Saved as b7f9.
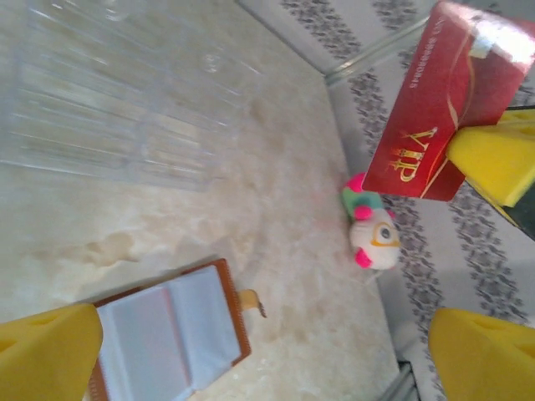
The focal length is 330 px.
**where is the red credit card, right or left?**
right

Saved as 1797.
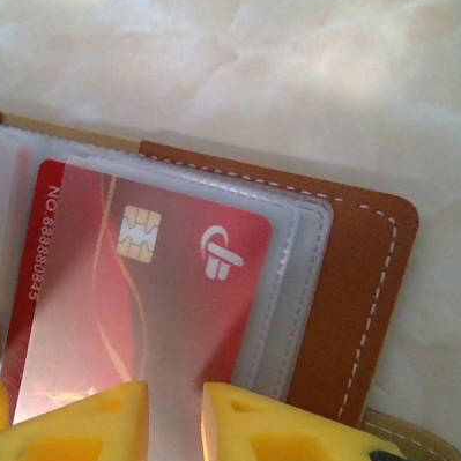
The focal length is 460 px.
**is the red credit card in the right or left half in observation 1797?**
left

